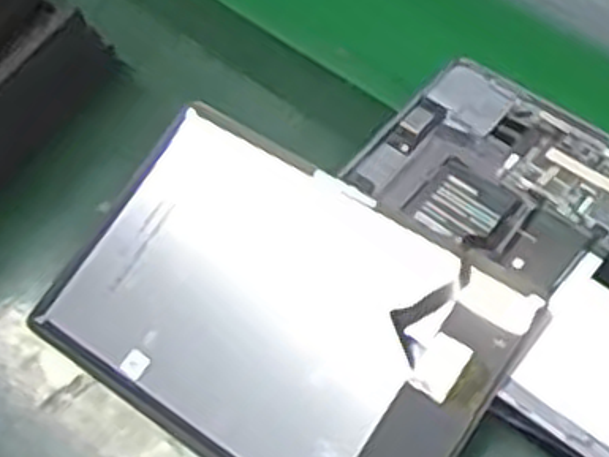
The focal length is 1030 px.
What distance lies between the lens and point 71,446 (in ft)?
1.834

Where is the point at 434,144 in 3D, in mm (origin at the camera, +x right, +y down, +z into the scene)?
(76, -49, 598)

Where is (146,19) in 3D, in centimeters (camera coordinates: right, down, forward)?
(-12.6, -16.7, 83.1)

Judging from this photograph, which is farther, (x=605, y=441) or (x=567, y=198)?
(x=567, y=198)

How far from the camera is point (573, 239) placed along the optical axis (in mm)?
546

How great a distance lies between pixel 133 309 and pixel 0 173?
13.5 centimetres

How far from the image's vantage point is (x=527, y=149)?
0.586m

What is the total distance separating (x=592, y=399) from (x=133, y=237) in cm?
27.2

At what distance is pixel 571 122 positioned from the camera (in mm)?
590

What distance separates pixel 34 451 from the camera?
56.2cm

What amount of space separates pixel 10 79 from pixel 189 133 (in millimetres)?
121

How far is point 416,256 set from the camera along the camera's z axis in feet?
1.777

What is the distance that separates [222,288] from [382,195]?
0.344 ft

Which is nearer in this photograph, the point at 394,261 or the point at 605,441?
the point at 605,441

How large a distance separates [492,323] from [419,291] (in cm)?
4.1

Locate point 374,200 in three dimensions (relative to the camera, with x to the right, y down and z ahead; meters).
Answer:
(0.039, -0.016, 0.575)

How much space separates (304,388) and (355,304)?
0.050 m

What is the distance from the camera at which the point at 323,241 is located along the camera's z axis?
1.845 ft

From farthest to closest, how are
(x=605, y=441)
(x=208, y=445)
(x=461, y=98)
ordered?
(x=461, y=98), (x=208, y=445), (x=605, y=441)

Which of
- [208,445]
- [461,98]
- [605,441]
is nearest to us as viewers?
[605,441]

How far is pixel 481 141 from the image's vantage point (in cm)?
59.3

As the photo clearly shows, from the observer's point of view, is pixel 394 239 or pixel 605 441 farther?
pixel 394 239

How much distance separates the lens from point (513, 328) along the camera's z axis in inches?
20.19
